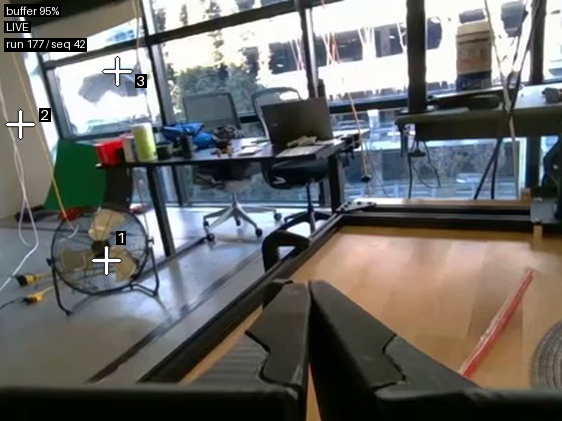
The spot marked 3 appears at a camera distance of 4.36 meters.
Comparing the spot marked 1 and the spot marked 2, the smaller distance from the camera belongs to the spot marked 1.
